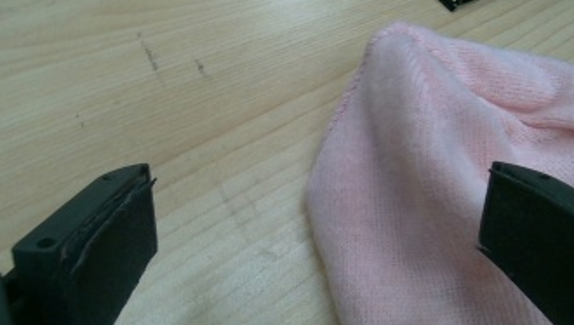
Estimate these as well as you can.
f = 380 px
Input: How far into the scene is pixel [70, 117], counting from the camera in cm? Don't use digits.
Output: Eighteen centimetres.
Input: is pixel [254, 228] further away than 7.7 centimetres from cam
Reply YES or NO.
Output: YES.
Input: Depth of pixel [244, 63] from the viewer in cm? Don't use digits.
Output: Twenty centimetres.
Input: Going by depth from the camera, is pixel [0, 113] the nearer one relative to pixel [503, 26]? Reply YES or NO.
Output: YES.
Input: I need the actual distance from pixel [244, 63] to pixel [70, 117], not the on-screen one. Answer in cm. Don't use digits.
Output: Nine centimetres.
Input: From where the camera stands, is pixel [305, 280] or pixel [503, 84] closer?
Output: Pixel [305, 280].
